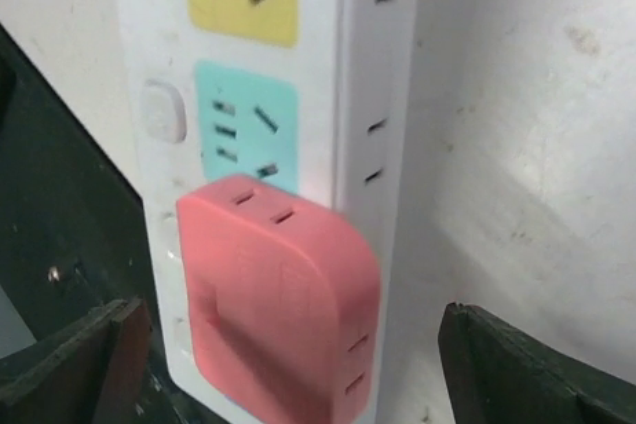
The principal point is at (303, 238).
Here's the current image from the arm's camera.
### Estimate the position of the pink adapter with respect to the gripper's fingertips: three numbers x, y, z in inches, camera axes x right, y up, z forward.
(-0.1, 0.5, -0.5)

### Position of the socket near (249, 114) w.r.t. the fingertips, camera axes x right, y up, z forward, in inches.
(-0.4, 1.9, -0.2)

